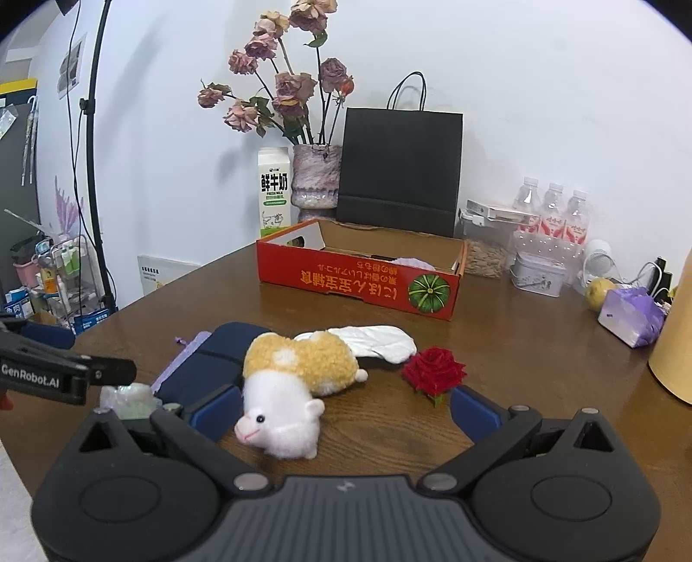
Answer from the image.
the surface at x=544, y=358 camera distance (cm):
35.7
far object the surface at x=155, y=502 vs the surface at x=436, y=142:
surface at x=436, y=142
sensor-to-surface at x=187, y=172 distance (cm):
89.4
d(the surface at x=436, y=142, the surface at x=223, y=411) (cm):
59.3
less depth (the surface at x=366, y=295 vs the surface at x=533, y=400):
surface at x=533, y=400
